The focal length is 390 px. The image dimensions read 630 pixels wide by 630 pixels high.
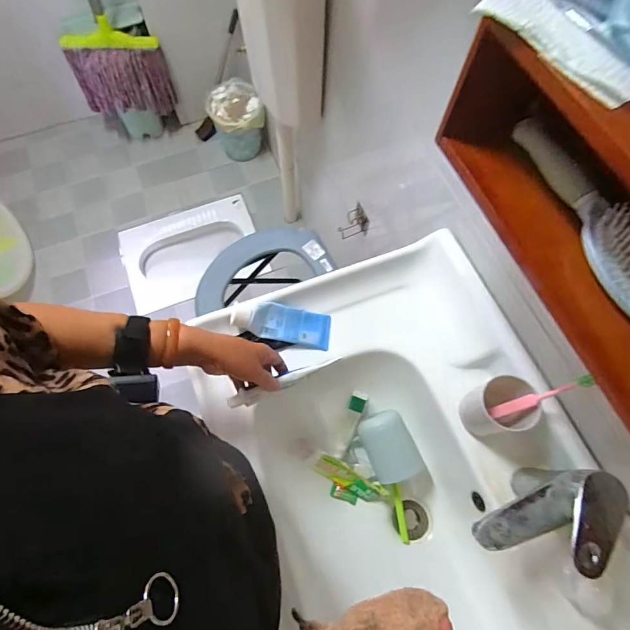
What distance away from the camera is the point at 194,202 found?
1.78 meters

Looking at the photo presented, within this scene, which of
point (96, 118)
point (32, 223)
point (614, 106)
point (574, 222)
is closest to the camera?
point (614, 106)

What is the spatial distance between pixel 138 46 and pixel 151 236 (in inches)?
28.92

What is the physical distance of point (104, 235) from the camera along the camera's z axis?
1.69m

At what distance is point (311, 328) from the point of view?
640 millimetres

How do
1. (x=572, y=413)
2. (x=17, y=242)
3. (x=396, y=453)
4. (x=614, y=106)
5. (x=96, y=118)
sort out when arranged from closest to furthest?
1. (x=614, y=106)
2. (x=572, y=413)
3. (x=396, y=453)
4. (x=17, y=242)
5. (x=96, y=118)

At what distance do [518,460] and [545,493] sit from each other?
4.93 inches

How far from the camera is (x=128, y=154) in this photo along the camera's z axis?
1.85 m

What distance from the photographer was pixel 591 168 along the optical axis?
1.198ft

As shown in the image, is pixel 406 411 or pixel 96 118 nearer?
pixel 406 411

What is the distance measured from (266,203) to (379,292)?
129.0cm

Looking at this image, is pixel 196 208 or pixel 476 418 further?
pixel 196 208

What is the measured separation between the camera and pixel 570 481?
1.517 feet

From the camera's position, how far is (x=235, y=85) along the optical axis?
168.4 cm

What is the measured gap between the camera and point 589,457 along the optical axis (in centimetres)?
52.5

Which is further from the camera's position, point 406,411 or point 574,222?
point 406,411

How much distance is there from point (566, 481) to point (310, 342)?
0.37 m

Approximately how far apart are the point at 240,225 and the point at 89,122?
96.5 cm

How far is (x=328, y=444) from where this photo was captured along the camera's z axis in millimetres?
665

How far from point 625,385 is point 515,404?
9.07 inches

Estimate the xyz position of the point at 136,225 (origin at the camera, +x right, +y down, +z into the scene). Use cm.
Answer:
(-81.4, -40.3, 170.8)

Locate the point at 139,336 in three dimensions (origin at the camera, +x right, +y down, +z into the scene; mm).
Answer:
(-195, 24, 413)

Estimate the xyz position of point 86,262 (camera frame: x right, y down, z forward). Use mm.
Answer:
(-1019, -230, 1652)
